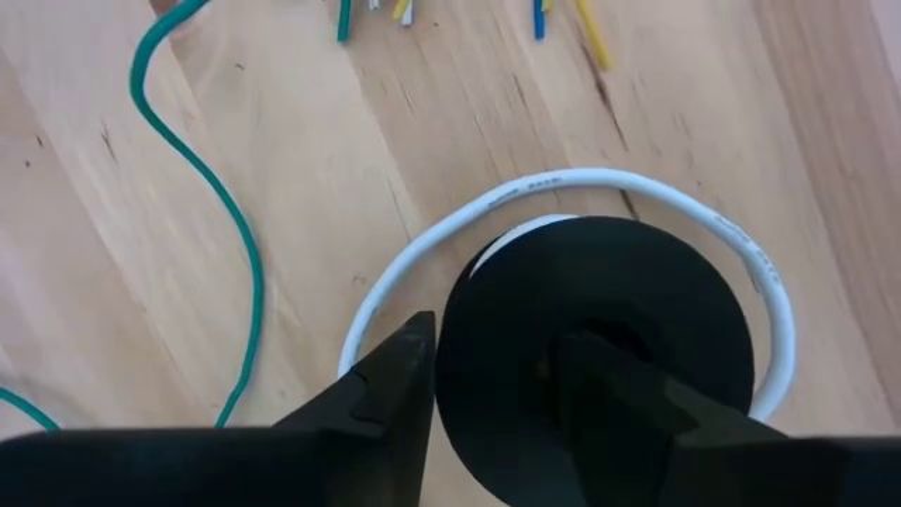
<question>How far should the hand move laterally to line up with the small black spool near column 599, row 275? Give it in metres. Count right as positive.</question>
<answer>+0.020</answer>
